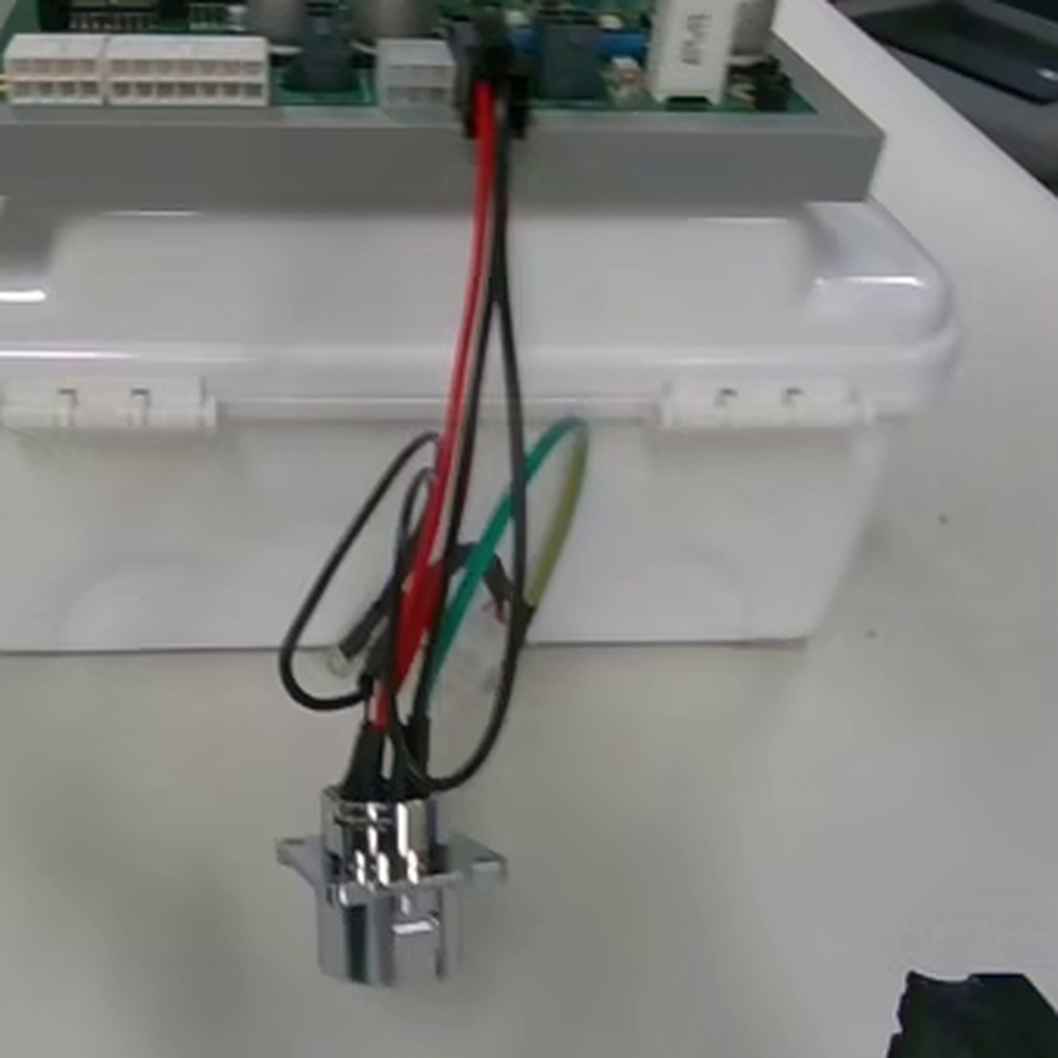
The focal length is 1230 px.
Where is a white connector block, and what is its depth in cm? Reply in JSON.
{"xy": [402, 79], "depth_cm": 24.3}
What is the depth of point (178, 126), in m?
0.237
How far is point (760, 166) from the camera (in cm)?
24.8
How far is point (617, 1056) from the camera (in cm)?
23.3
